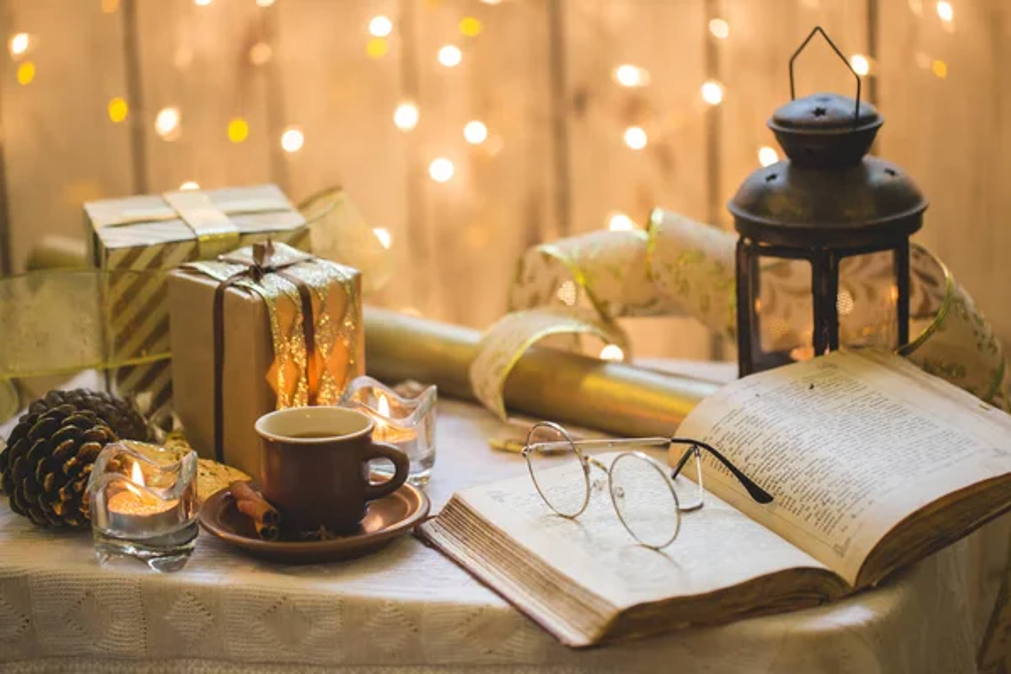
What's the depth of the spot at (157, 496) in this frame? Answer in meters.
Answer: 1.24
Measure the gold wrapping paper roll near (534, 378) to the metal lantern near (823, 233), straight line. Answer in meters.
Answer: 0.25
From the camera, how far is the striped gift box near (164, 251)? Answer in meters.
Answer: 1.42
Figure out whether the gold wrapping paper roll or the eyeglasses is nearer the camera.
Answer: eyeglasses
Estimate the real-world distance between the eyeglasses near (624, 481) and the striped gift box near (164, 251). Answer in meters.
Answer: 0.35
